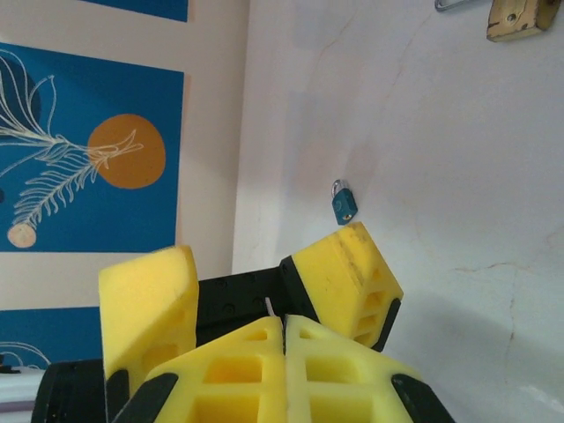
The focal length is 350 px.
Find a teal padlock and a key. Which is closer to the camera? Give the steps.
Teal padlock: pixel (344, 204), depth ≈ 30.8 cm
Key: pixel (267, 306), depth ≈ 18.0 cm
Depths: 18.0 < 30.8
Closer to the camera: key
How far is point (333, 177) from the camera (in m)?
0.348
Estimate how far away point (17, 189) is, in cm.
69.9
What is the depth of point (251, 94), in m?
0.704
